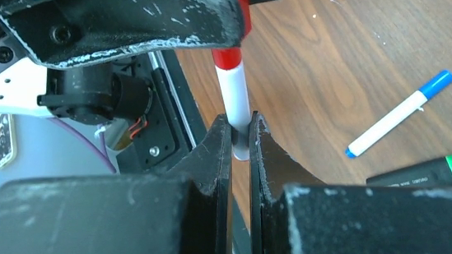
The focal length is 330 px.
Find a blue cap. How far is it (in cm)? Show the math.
Pixel: (444, 79)
Edges: (424, 94), (451, 73)
Size in pixels = √((451 − 424)² + (94 − 73)²) = 34 px
Physical size ≈ 3.0 cm
Depth = focal length × physical size ÷ size in pixels = 330 × 3.0 ÷ 34 = 29.1 cm
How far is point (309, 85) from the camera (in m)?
0.37
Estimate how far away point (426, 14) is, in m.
0.32
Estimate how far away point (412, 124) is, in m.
0.31
